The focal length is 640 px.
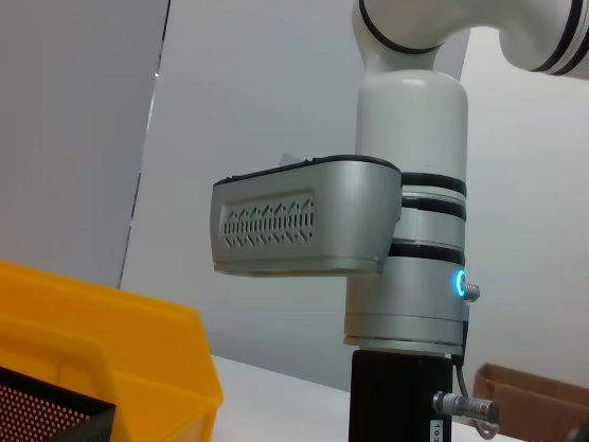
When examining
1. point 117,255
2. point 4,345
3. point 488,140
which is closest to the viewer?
point 4,345

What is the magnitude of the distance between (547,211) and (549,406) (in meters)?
0.908

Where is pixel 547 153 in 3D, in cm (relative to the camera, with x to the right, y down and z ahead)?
(110.3, -29.6, 288.1)

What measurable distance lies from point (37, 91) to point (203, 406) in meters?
0.363

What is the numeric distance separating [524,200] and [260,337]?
2298 millimetres

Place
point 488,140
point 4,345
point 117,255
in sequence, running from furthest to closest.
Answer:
point 488,140 > point 117,255 > point 4,345

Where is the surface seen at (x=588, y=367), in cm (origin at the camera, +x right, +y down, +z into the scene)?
(131.9, 65.9, 295.7)

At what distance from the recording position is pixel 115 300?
49.5 cm

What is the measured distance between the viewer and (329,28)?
0.865 m

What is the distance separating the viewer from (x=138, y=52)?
2.661 ft

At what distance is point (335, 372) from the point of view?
880mm

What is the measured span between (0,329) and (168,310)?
0.451 ft

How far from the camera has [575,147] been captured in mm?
2877

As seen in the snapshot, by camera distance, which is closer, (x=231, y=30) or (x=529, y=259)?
(x=231, y=30)

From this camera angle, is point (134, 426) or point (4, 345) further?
point (134, 426)

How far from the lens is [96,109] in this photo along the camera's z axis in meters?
0.741

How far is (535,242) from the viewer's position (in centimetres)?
292.1

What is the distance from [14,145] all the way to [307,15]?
430 millimetres

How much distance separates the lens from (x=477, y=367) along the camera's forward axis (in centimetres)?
295.9

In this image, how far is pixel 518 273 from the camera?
9.639 ft

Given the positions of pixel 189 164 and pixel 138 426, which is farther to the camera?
pixel 189 164

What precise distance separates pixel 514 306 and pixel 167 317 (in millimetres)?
2711

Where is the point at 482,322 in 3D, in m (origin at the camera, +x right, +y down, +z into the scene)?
(0.851, 0.462, 2.958)
